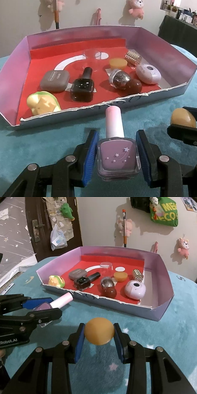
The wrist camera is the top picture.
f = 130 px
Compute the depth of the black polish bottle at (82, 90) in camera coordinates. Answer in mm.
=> 184 mm.
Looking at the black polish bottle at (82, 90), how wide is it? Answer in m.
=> 0.033 m.
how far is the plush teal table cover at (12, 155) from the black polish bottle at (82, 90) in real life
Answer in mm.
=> 140 mm.
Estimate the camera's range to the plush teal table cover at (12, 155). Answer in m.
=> 0.118 m.
